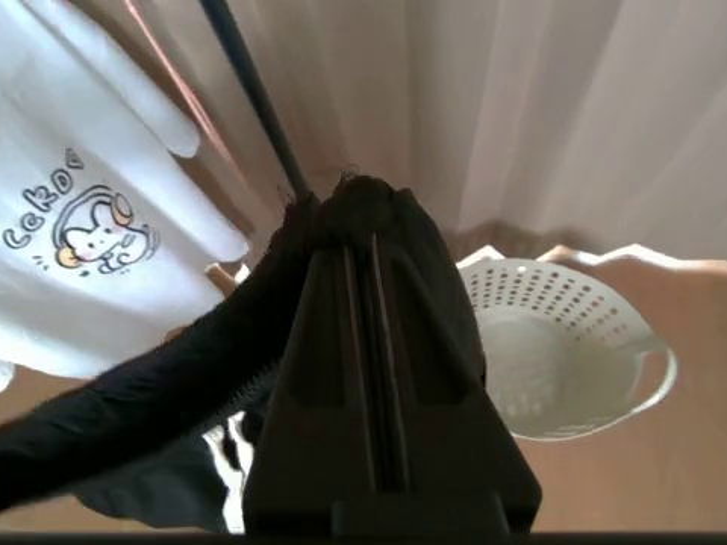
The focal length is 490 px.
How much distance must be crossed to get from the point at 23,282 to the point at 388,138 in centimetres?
68.6

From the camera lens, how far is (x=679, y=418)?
4.299 feet

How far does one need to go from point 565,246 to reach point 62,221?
1.241m

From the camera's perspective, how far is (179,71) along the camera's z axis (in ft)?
2.449

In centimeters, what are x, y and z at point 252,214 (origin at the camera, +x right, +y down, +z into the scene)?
(-27.9, -14.5, 123.0)

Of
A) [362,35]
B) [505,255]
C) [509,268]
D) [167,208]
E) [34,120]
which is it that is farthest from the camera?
[505,255]

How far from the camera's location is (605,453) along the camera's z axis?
4.205ft

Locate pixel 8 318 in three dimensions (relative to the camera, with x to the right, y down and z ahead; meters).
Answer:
(-0.501, 0.065, 0.662)

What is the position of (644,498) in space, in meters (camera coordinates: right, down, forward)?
(0.665, 0.539, 1.231)

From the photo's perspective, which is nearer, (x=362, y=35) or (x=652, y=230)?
(x=362, y=35)

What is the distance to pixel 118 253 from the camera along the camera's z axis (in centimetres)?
82.6

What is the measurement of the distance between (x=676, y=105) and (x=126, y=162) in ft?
2.935

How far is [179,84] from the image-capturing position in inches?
30.11

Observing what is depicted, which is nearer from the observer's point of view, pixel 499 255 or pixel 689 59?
pixel 689 59

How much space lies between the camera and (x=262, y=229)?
129.7 centimetres

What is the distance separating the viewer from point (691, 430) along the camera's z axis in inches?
51.01

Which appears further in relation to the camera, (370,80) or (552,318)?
(552,318)

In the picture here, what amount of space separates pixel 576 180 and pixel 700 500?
818mm

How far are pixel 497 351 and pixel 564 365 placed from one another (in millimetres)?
168

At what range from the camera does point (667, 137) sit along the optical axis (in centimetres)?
92.4

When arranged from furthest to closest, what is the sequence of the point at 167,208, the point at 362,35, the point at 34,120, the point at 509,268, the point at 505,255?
the point at 505,255
the point at 509,268
the point at 167,208
the point at 362,35
the point at 34,120

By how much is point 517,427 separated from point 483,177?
0.654 metres

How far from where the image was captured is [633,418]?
1312mm
